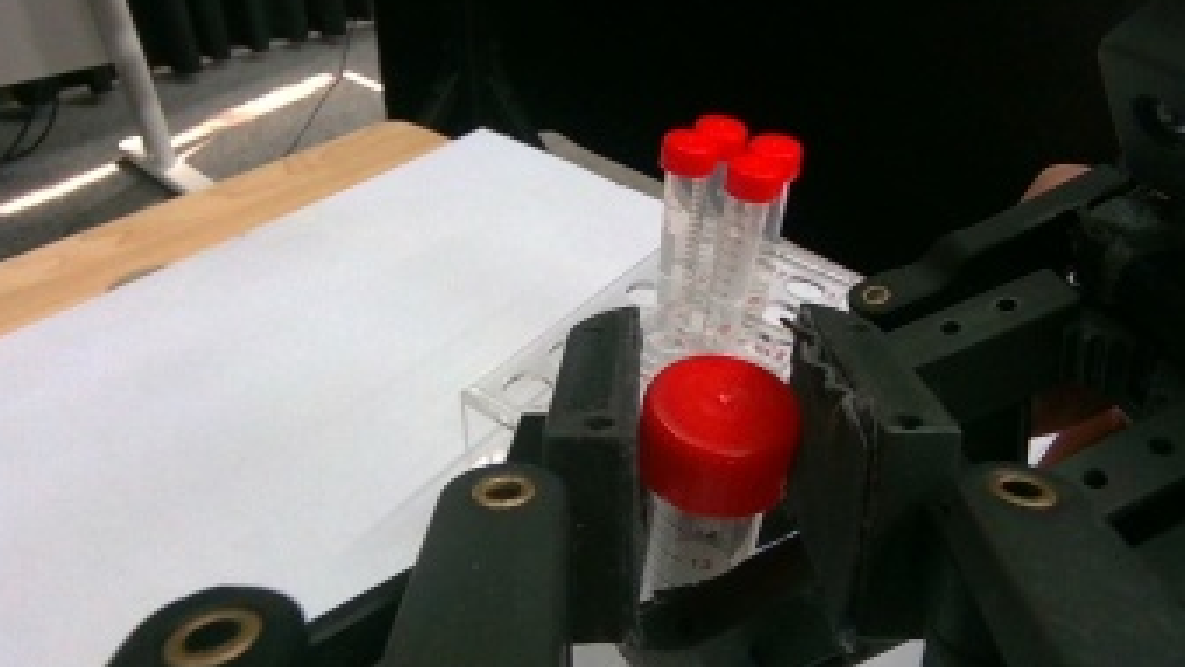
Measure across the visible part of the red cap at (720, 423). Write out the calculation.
Actual span ≈ 1.9 cm
Endpoints: (720, 357), (720, 515)
Span in pixels = 515 − 357 = 158 px
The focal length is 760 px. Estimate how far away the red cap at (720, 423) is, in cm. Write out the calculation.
Distance = focal length × actual span / span in pixels = 760 × 1.9 / 158 = 9.1 cm
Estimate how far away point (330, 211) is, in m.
0.461
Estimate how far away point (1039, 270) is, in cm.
14.5
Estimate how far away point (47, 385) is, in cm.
33.0
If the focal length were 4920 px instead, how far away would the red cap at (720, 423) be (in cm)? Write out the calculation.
Distance = focal length × actual span / span in pixels = 4920 × 1.9 / 158 = 59.2 cm
